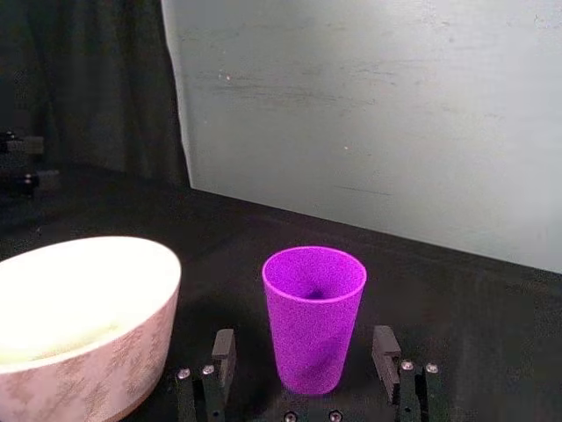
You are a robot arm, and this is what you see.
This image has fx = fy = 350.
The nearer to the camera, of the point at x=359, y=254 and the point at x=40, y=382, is the point at x=40, y=382.
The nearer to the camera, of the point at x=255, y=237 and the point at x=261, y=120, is the point at x=255, y=237.
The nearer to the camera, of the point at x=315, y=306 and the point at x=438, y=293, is the point at x=315, y=306.
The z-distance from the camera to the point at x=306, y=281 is 24.8 centimeters.
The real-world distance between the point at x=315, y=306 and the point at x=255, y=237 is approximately 25.2 centimeters.
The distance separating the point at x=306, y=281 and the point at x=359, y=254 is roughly 16.4 centimeters.
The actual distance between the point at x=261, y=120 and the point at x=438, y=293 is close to 61.6 centimeters.
